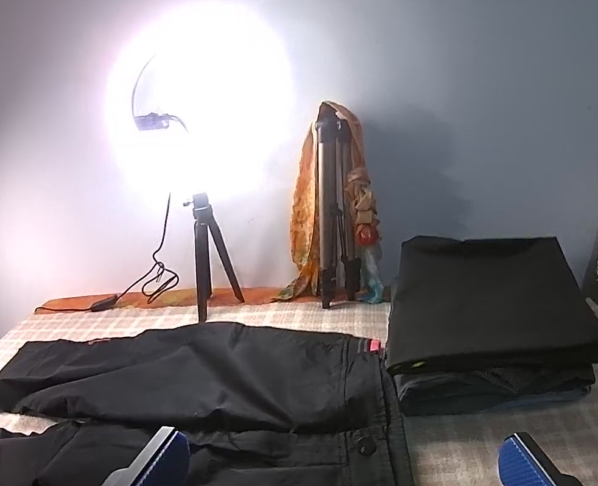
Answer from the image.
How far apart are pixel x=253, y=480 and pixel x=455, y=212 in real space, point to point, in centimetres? 52.7 cm
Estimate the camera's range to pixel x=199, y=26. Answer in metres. 0.538 m
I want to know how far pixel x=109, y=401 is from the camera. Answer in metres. 0.382 m
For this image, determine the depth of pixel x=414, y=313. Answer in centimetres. 40.9 cm
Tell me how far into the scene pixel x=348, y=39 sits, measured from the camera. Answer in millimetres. 536 mm
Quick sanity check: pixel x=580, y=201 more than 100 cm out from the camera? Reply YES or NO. NO
